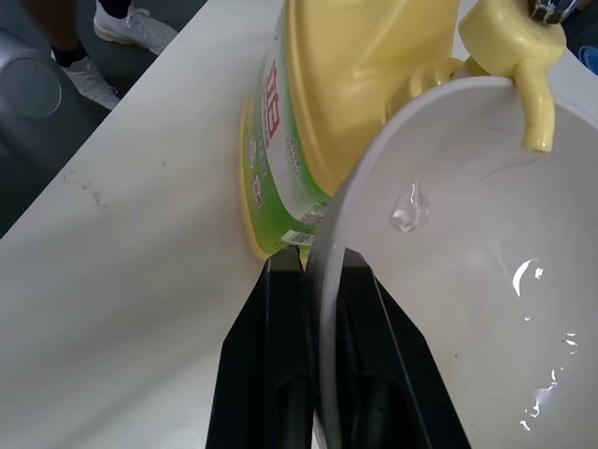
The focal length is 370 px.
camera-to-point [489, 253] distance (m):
0.141
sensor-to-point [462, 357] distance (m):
0.134
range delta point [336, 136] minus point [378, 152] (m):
0.052
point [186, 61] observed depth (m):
0.287
